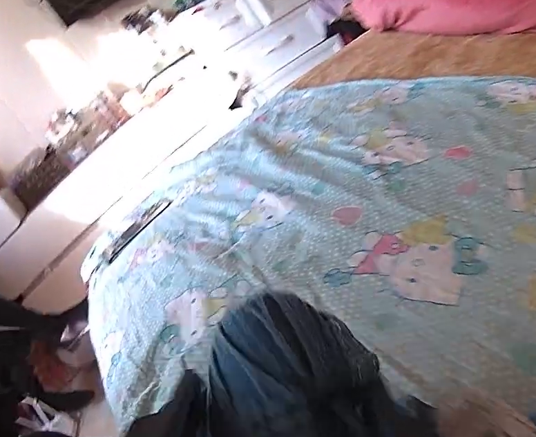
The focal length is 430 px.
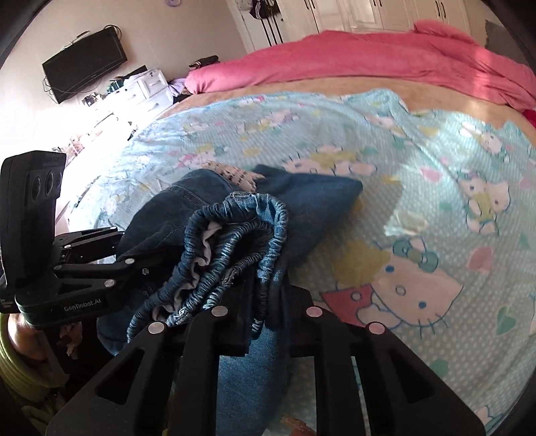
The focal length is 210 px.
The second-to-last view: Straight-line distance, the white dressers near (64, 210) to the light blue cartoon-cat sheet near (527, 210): one hundred forty-seven centimetres.
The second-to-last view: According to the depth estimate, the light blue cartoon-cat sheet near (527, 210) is twenty-eight centimetres from the camera.
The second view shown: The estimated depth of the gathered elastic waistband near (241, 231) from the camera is twelve centimetres.
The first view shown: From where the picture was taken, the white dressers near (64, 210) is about one hundred forty-one centimetres away.
